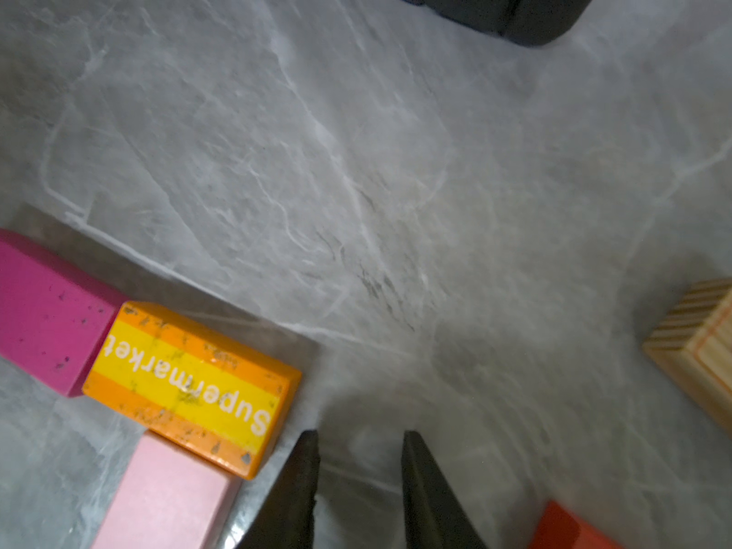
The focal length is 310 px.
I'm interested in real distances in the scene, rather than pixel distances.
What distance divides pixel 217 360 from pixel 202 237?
0.146 feet

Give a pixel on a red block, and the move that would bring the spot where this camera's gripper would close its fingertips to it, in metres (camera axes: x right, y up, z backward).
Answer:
[565,527], offset (0.057, -0.015, 0.009)

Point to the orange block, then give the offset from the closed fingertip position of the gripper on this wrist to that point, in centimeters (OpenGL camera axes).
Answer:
(192, 384), offset (-4.9, 2.0, 0.6)

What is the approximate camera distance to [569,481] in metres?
0.097

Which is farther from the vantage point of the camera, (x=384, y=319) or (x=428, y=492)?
(x=384, y=319)

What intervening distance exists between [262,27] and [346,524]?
0.173 m

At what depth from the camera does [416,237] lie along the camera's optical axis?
0.110 m

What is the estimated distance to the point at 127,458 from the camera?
0.100 m

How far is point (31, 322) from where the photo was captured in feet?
0.302

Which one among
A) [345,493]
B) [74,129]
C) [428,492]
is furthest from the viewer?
[74,129]

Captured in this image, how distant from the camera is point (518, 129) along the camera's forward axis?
11.6cm

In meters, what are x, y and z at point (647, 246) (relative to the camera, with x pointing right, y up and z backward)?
(0.097, 0.009, -0.108)

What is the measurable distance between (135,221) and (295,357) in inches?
3.01

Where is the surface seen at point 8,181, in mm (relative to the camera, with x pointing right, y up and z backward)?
(-138, 33, -116)

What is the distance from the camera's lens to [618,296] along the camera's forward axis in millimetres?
106

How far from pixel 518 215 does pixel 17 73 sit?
0.206 metres

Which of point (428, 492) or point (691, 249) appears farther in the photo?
point (691, 249)

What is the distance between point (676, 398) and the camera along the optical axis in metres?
0.100

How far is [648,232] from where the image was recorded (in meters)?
0.109
